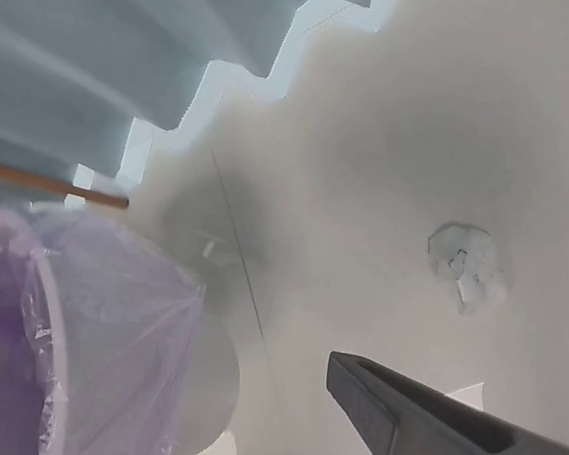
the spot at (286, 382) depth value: 53.0 cm
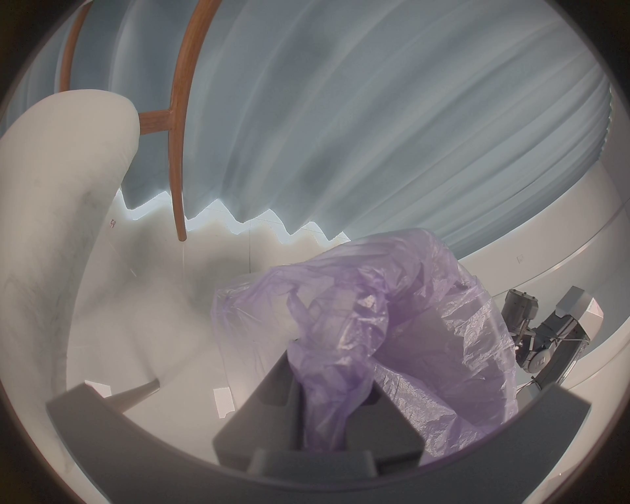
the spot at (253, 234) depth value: 60.0 cm
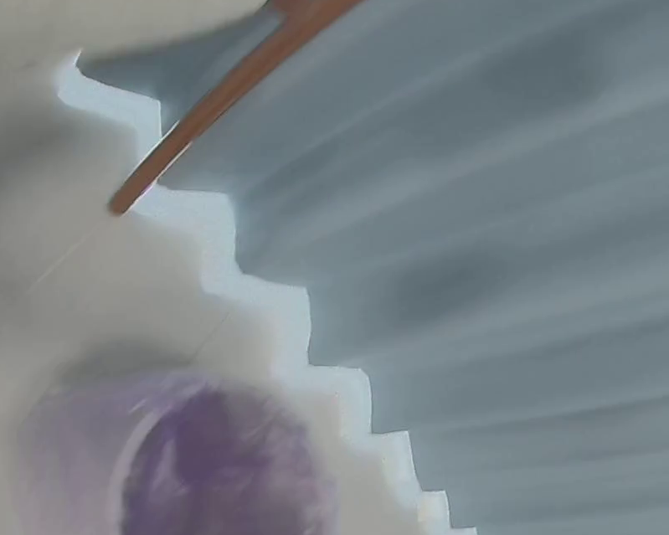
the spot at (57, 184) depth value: 52.0 cm
